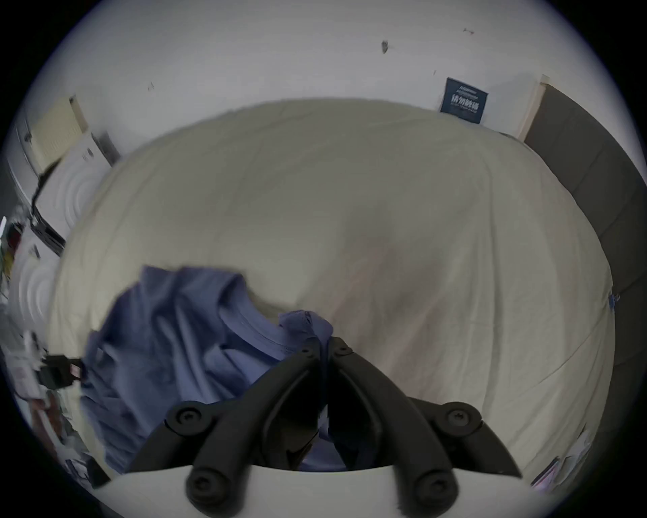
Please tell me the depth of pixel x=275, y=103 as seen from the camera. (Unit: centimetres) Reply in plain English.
Along the camera's viewing axis, pixel x=275, y=103 is 44.1 centimetres out.
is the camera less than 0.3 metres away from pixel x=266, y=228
yep
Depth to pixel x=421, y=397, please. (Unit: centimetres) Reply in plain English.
Pixel x=421, y=397 lies at roughly 10.9 centimetres from the camera.
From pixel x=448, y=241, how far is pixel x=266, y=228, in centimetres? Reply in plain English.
A string stretched from pixel x=448, y=241 to pixel x=266, y=228 would measure 18.8 centimetres.
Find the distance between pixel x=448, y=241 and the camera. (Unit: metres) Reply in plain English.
The depth of pixel x=448, y=241 is 0.167 metres.
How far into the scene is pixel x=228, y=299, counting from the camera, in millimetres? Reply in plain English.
The distance from the camera to pixel x=228, y=299 is 153 millimetres.
